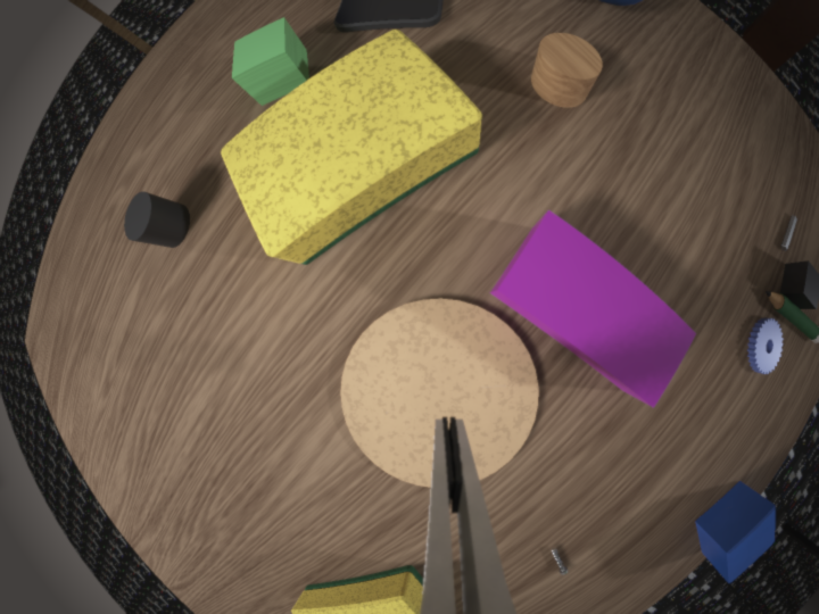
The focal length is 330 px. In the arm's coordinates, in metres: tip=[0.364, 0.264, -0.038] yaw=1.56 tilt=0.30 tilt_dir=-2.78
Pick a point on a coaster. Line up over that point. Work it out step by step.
Coaster: pixel (437, 380)
Spot straight below the gripper: (451, 396)
Gap right in the picture ≈ -0.007 m
Gap up in the picture ≈ 0.007 m
Picture right, in the arm's axes = (cos(yaw), sin(yaw)) = (cos(1.56), sin(1.56)) = (0.011, 1.000)
Picture up, in the arm's axes = (-sin(yaw), cos(yaw)) = (-1.000, 0.011)
Move = gap right × picture right + gap up × picture up = -0.007 × (0.011, 1.000) + 0.007 × (-1.000, 0.011) = (-0.007, -0.007) m
Target = tip + move = (0.364, 0.264) + (-0.007, -0.007) = (0.357, 0.257) m
Length of the move = √((-0.007)² + (-0.007)²) = 0.010 m
Lined up already (within 0.02 m)? 0.010 < 0.02, so yes
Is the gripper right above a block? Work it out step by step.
Block: pixel (595, 308)
Spot straight below the gripper: (451, 396)
Gap right in the picture ≈ 0.058 m
Gap up in the picture ≈ 0.044 m
Picture right, in the arm's axes = (cos(yaw), sin(yaw)) = (cos(1.56), sin(1.56)) = (0.011, 1.000)
Picture up, in the arm's axes = (-sin(yaw), cos(yaw)) = (-1.000, 0.011)
Move = gap right × picture right + gap up × picture up = 0.058 × (0.011, 1.000) + 0.044 × (-1.000, 0.011) = (-0.043, 0.058) m
Target = tip + move = (0.364, 0.264) + (-0.043, 0.058) = (0.321, 0.322) m
Length of the move = √((-0.043)² + 0.058²) = 0.072 m
Lined up (within 0.02 m)? 0.072 ≥ 0.02, so no
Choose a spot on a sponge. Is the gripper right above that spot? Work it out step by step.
Sponge: pixel (349, 147)
Spot straight below the gripper: (451, 396)
Gap right in the picture ≈ -0.044 m
Gap up in the picture ≈ 0.110 m
Picture right, in the arm's axes = (cos(yaw), sin(yaw)) = (cos(1.56), sin(1.56)) = (0.011, 1.000)
Picture up, in the arm's axes = (-sin(yaw), cos(yaw)) = (-1.000, 0.011)
Move = gap right × picture right + gap up × picture up = -0.044 × (0.011, 1.000) + 0.110 × (-1.000, 0.011) = (-0.110, -0.043) m
Target = tip + move = (0.364, 0.264) + (-0.110, -0.043) = (0.254, 0.221) m
Length of the move = √((-0.110)² + (-0.043)²) = 0.118 m
Lined up (within 0.02 m)? 0.118 ≥ 0.02, so no
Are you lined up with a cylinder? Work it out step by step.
Cylinder: pixel (565, 69)
Spot straight below the gripper: (451, 396)
Gap right in the picture ≈ 0.056 m
Gap up in the picture ≈ 0.162 m
Picture right, in the arm's axes = (cos(yaw), sin(yaw)) = (cos(1.56), sin(1.56)) = (0.011, 1.000)
Picture up, in the arm's axes = (-sin(yaw), cos(yaw)) = (-1.000, 0.011)
Move = gap right × picture right + gap up × picture up = 0.056 × (0.011, 1.000) + 0.162 × (-1.000, 0.011) = (-0.161, 0.058) m
Target = tip + move = (0.364, 0.264) + (-0.161, 0.058) = (0.203, 0.322) m
Length of the move = √((-0.161)² + 0.058²) = 0.171 m
Lined up (within 0.02 m)? 0.171 ≥ 0.02, so no
